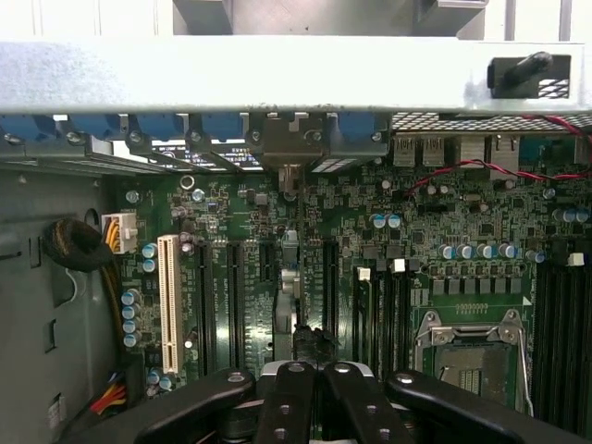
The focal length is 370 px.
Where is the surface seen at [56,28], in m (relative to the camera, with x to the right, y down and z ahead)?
(-0.160, -0.133, 0.242)

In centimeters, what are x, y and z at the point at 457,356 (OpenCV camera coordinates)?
(10.9, 8.7, 24.3)

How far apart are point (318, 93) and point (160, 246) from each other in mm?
168

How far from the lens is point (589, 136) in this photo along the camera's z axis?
0.204m

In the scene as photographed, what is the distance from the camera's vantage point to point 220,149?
12.9 centimetres

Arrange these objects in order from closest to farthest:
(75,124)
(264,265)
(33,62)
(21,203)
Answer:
(33,62), (75,124), (21,203), (264,265)

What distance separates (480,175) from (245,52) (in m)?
0.203

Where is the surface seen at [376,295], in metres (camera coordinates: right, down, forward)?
(0.053, 0.045, 0.235)

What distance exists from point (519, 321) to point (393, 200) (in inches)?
4.71

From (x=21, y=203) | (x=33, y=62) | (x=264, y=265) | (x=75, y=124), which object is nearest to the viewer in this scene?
(x=33, y=62)

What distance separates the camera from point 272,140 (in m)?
0.120

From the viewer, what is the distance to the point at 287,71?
3.19 inches

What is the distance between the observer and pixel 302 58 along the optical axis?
0.081 m

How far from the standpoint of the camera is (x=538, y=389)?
0.246 metres

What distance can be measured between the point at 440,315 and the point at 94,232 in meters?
0.220

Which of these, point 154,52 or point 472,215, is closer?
point 154,52

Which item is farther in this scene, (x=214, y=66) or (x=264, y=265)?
(x=264, y=265)

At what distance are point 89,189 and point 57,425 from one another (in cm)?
12.6

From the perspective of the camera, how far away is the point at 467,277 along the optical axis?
0.240m

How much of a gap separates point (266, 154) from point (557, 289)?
22.7 centimetres

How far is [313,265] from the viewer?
9.30 inches

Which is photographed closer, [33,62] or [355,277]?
[33,62]

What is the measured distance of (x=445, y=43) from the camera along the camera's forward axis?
0.268 feet
